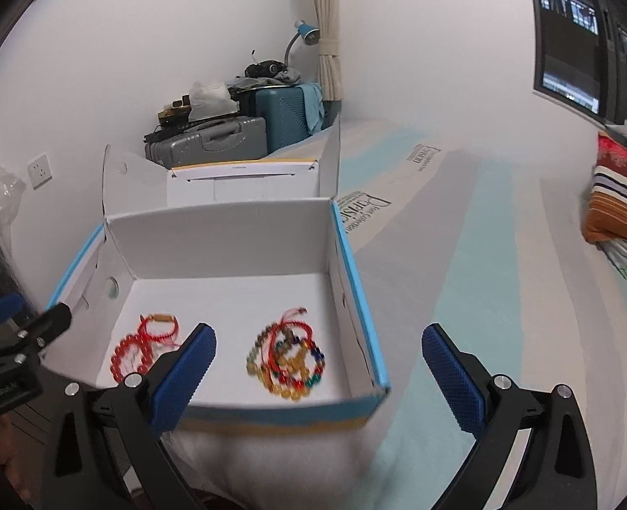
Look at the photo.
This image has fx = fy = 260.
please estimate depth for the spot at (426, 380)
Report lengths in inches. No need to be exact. 10 inches
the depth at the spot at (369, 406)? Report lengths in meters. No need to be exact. 0.15 meters
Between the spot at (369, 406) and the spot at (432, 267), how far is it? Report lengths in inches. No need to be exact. 12 inches
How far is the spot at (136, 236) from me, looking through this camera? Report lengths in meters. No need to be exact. 0.31 meters
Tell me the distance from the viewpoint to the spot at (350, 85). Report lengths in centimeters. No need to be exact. 112 centimeters
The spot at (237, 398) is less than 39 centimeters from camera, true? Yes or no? yes
